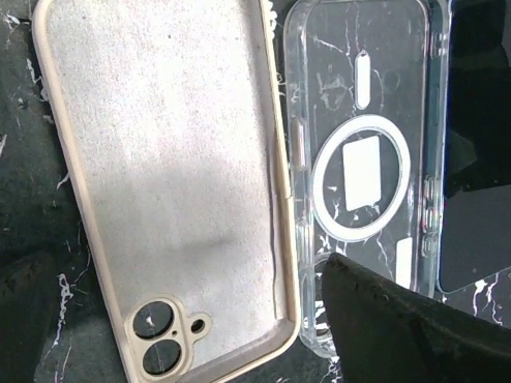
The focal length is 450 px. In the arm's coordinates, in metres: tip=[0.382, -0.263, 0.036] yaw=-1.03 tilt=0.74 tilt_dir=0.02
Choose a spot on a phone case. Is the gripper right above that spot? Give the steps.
Phone case: at (365, 33)
Where the gripper would land: (169, 246)
Gap right in the image ~ 0.084 m
Gap up in the image ~ 0.078 m
Image right, in the arm's axes = (cos(yaw), sin(yaw)) = (cos(-1.03), sin(-1.03)) = (0.515, -0.857)
Image up, in the arm's axes = (-sin(yaw), cos(yaw)) = (0.857, 0.515)
Move = gap right * image right + gap up * image up = 0.084 * (0.515, -0.857) + 0.078 * (0.857, 0.515) = (0.110, -0.032) m
New position = tip + move = (0.382, -0.263) + (0.110, -0.032) = (0.492, -0.295) m
Distance to move = sqrt(0.110**2 + (-0.032)**2) = 0.115 m
Lined up (within 0.02 m)? 0.115 >= 0.02, so no
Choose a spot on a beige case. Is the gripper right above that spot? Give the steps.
Beige case: at (152, 37)
Where the gripper would land: (169, 246)
Gap right in the image ~ -0.006 m
Gap up in the image ~ 0.071 m
Image right, in the arm's axes = (cos(yaw), sin(yaw)) = (cos(-1.03), sin(-1.03)) = (0.515, -0.857)
Image up, in the arm's axes = (-sin(yaw), cos(yaw)) = (0.857, 0.515)
Move = gap right * image right + gap up * image up = -0.006 * (0.515, -0.857) + 0.071 * (0.857, 0.515) = (0.058, 0.042) m
New position = tip + move = (0.382, -0.263) + (0.058, 0.042) = (0.440, -0.221) m
Distance to move = sqrt(0.058**2 + 0.042**2) = 0.072 m
Lined up (within 0.02 m)? 0.072 >= 0.02, so no
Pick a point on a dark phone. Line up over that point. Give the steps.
Dark phone: at (500, 6)
Where the gripper would land: (169, 246)
Gap right in the image ~ 0.157 m
Gap up in the image ~ 0.092 m
Image right, in the arm's axes = (cos(yaw), sin(yaw)) = (cos(-1.03), sin(-1.03)) = (0.515, -0.857)
Image up, in the arm's axes = (-sin(yaw), cos(yaw)) = (0.857, 0.515)
Move = gap right * image right + gap up * image up = 0.157 * (0.515, -0.857) + 0.092 * (0.857, 0.515) = (0.160, -0.087) m
New position = tip + move = (0.382, -0.263) + (0.160, -0.087) = (0.542, -0.350) m
Distance to move = sqrt(0.160**2 + (-0.087)**2) = 0.182 m
Lined up to begin with (within 0.02 m)? 0.182 >= 0.02, so no
